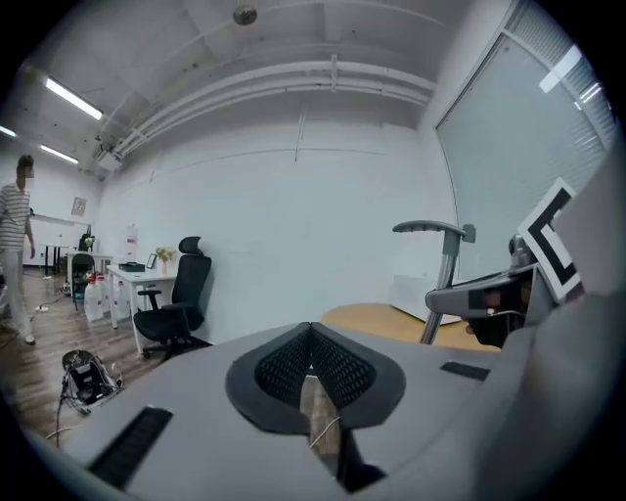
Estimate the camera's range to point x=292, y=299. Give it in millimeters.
Roughly 1175mm.
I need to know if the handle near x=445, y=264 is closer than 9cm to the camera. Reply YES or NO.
NO
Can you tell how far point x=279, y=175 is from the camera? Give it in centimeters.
The camera is 125.7cm from point x=279, y=175.
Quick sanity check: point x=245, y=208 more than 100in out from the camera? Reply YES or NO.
NO
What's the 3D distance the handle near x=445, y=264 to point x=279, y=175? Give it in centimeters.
I'd say 140.9cm.
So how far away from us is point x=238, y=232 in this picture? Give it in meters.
Roughly 1.252m.
